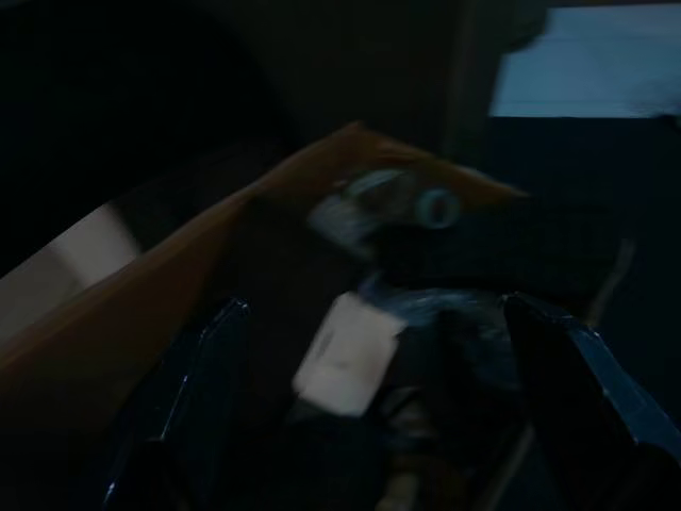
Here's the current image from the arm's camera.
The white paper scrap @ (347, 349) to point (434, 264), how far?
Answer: 130 mm
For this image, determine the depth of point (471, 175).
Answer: 456 mm
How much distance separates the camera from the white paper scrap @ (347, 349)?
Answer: 338 mm
